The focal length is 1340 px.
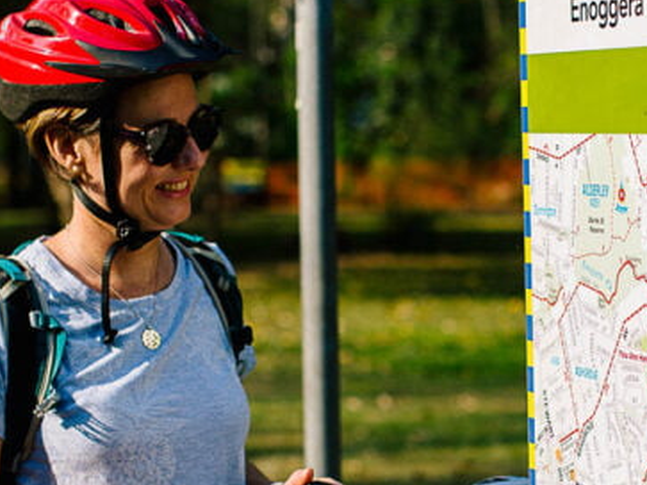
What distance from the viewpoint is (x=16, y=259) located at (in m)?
2.24

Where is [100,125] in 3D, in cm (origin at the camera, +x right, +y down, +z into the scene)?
(-37, -19, 225)

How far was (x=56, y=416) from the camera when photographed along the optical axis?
2.14 metres

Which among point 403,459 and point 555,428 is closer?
point 555,428

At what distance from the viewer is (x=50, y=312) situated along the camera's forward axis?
2.19 m

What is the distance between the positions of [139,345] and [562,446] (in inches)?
29.6

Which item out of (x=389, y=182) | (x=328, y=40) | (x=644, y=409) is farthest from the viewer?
(x=389, y=182)

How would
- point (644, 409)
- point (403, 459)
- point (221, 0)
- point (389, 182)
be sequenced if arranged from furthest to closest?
point (389, 182), point (221, 0), point (403, 459), point (644, 409)

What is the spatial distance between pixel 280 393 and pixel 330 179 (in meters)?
7.09

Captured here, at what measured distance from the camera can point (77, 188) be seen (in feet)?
7.59

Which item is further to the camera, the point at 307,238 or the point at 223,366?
the point at 307,238

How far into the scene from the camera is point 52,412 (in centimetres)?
214

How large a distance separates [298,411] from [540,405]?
23.7ft

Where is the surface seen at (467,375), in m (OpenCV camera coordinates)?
(1.19, 1.09, 10.99)

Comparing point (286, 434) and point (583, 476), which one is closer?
point (583, 476)

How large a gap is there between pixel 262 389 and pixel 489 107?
80.4ft

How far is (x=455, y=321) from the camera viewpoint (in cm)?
1411

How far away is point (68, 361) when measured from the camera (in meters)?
2.18

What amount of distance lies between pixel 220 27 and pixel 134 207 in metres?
17.5

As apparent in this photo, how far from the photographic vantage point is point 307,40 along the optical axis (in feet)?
10.6

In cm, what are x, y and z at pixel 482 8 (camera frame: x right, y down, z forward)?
(479, -708, 4046)

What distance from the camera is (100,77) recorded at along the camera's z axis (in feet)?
7.31

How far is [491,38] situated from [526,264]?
1420 inches
